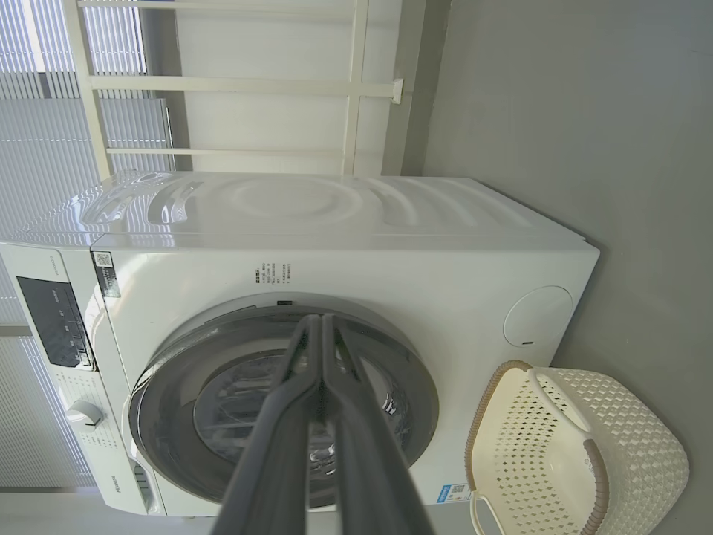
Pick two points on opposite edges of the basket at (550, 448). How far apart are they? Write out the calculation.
True size ≈ 30.0 cm
Endpoints: (466, 448), (682, 448)
Size in the image = 682 − 466 = 216 px
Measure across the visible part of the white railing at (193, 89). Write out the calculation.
True size ≈ 92.7 cm
Endpoints: (79, 89), (402, 89)
Size in the image = 402 − 79 = 323 px
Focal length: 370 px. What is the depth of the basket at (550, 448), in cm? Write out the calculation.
Distance = focal length × true size / size in the image = 370 × 30.0 / 216 = 51.4 cm
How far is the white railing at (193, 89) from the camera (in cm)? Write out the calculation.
Distance = focal length × true size / size in the image = 370 × 92.7 / 323 = 106.2 cm
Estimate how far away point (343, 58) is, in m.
1.118
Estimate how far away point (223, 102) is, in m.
1.146
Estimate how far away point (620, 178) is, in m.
0.483
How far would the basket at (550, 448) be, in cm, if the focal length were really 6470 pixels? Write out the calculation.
Distance = focal length × true size / size in the image = 6470 × 30.0 / 216 = 898.6 cm
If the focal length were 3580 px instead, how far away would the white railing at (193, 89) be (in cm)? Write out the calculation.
Distance = focal length × true size / size in the image = 3580 × 92.7 / 323 = 1027.4 cm
